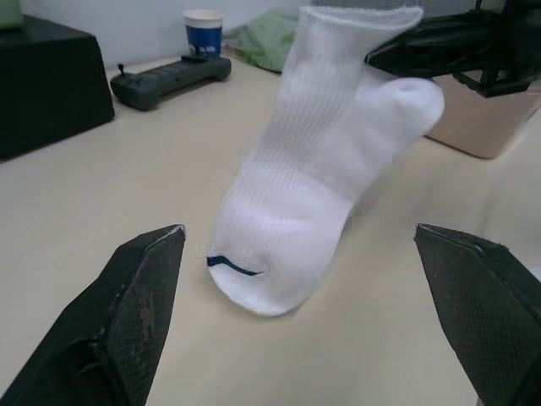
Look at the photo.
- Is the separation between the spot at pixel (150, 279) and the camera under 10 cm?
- yep
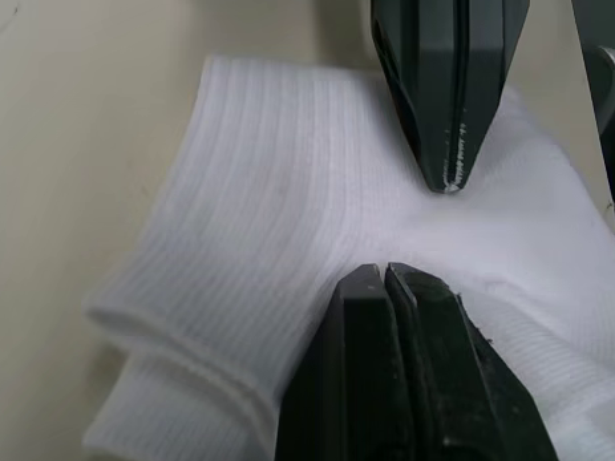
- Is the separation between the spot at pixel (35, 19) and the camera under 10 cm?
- nope
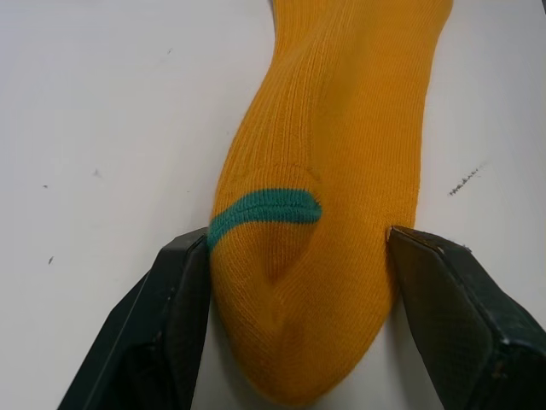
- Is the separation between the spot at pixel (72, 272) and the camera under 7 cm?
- nope
